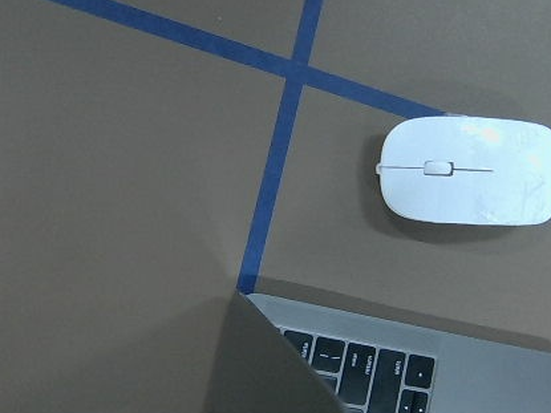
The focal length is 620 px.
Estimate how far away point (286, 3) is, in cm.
32.5
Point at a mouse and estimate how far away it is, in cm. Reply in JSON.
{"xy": [449, 169], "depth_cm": 32.4}
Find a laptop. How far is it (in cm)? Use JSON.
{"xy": [336, 407], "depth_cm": 18.3}
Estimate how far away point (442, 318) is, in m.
0.35
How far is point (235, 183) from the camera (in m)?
0.32
